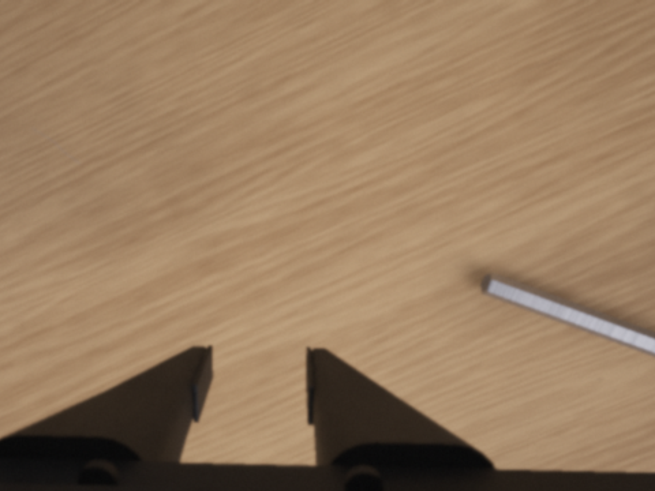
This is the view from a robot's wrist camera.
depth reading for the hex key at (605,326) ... 15 cm.
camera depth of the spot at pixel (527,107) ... 14 cm.
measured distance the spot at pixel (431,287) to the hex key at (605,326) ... 5 cm.
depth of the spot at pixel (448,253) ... 15 cm.
